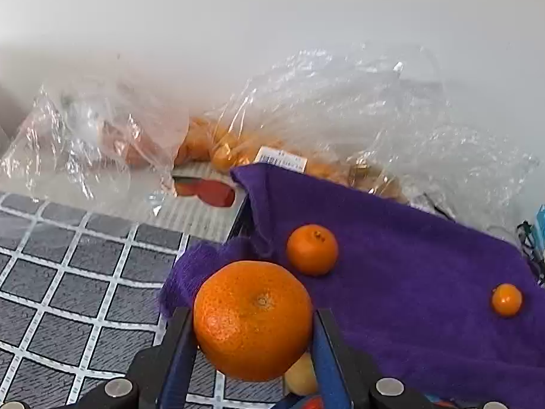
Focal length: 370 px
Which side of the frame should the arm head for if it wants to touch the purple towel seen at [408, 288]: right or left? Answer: right
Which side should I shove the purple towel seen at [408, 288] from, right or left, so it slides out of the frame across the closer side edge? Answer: left
